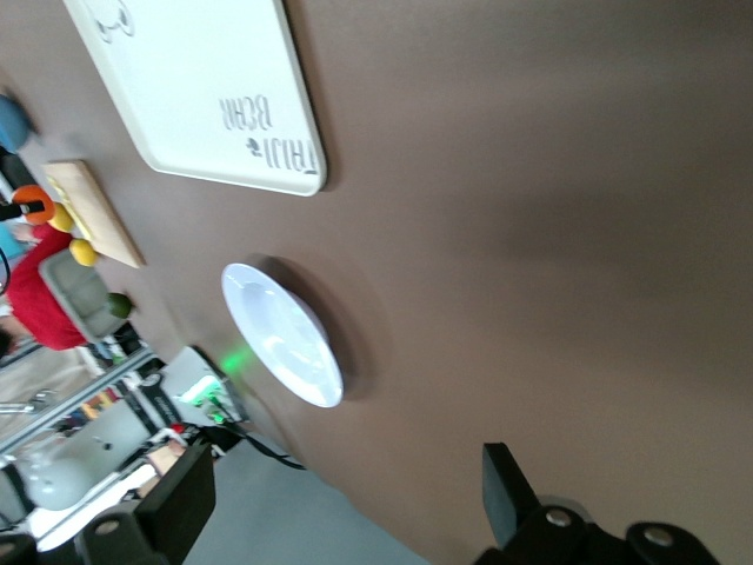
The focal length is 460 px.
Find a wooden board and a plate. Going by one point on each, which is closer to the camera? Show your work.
Wooden board: pixel (92, 212), depth ≈ 98.4 cm
Plate: pixel (280, 328), depth ≈ 61.6 cm
Compare the depths: 61.6 < 98.4
Answer: plate
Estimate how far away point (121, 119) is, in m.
0.636
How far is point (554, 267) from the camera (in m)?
0.284
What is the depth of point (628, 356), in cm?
28.1
